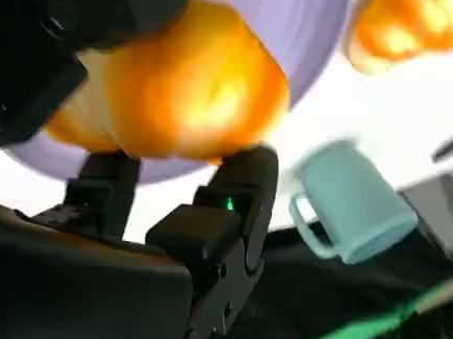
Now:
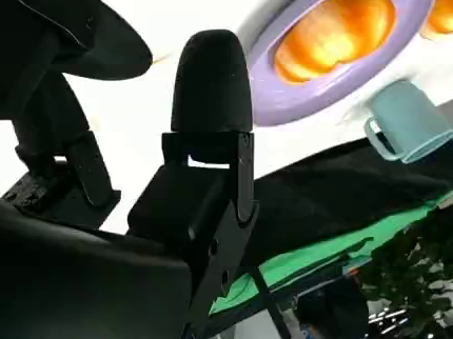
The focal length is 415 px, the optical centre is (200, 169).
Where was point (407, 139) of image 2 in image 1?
[347, 226]
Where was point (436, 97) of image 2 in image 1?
[391, 176]
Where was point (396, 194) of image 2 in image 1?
[359, 297]
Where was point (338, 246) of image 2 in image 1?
out of view
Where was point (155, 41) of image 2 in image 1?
out of view
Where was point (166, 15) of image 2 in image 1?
out of view
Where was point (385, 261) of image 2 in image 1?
out of view
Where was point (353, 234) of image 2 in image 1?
out of view
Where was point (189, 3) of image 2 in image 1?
out of view
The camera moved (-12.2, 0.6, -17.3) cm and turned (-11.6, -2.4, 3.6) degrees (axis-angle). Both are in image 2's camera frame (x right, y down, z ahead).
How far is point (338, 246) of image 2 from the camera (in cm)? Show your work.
Same point in image 1: out of view, so can't triangulate
Estimated depth ≈ 109.2 cm
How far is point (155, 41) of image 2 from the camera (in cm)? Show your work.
Same point in image 1: out of view, so can't triangulate
Estimated depth ≈ 28.8 cm
